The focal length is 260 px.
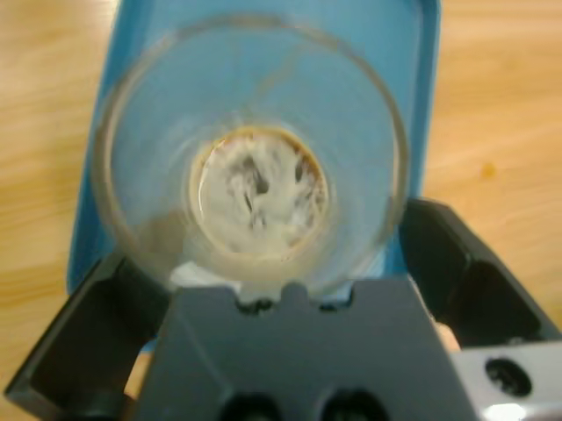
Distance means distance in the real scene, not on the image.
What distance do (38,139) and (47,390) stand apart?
14.0 cm

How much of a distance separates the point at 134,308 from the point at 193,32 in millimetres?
143

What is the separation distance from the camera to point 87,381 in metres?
0.06

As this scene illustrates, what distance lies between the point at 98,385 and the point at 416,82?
0.642ft

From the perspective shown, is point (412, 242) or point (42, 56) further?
point (42, 56)

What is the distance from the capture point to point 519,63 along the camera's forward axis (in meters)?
0.16

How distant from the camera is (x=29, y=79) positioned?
133mm

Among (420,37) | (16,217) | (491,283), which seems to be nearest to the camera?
(491,283)

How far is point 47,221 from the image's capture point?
133 mm

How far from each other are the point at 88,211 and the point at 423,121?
0.18 meters

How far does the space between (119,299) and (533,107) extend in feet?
0.81

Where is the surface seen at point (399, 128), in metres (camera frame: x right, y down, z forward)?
(0.064, -0.057, 0.150)

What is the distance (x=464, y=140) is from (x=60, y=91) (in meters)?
0.23

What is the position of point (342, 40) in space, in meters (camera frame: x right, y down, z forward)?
(0.032, -0.107, 0.149)

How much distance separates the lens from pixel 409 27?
0.15 m

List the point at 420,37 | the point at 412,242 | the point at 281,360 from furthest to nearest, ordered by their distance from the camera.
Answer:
the point at 420,37 > the point at 412,242 > the point at 281,360

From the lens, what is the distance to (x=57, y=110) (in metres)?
0.13

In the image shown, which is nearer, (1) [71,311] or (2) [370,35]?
(1) [71,311]

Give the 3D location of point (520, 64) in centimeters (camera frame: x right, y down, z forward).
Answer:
(15.2, -10.7, 16.4)

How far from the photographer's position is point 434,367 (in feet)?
0.14

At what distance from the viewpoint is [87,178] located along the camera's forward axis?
0.12m

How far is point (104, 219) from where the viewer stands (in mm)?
135
